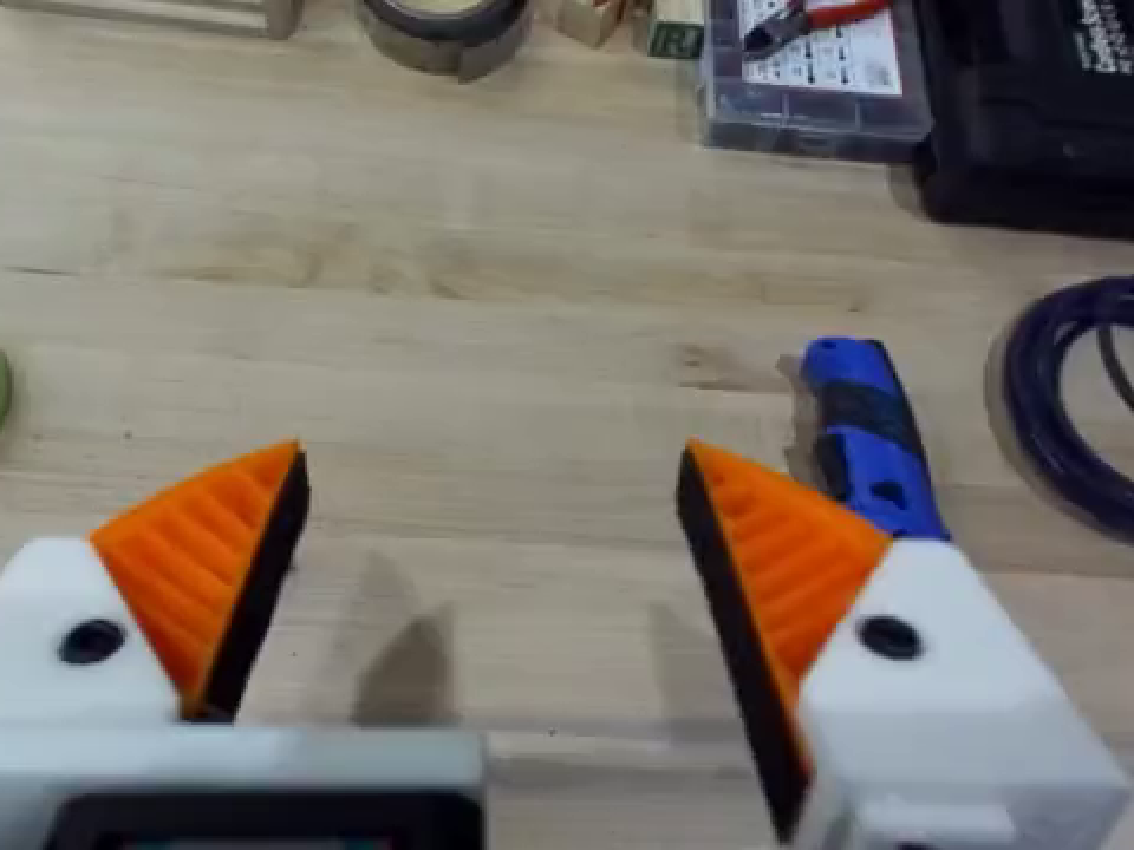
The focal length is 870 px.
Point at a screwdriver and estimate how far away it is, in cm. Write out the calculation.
Position in the image: (865, 437)
Edges: (817, 458), (916, 429)
Size in pixels = sqrt((916 - 817)^2 + (458 - 429)^2) = 103 px
Actual size: about 4.8 cm
Distance = focal length * actual size / size in pixels = 870 * 4.8 / 103 = 40.5 cm
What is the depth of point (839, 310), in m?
0.491
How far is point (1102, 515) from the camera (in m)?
0.444
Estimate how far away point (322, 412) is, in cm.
45.2
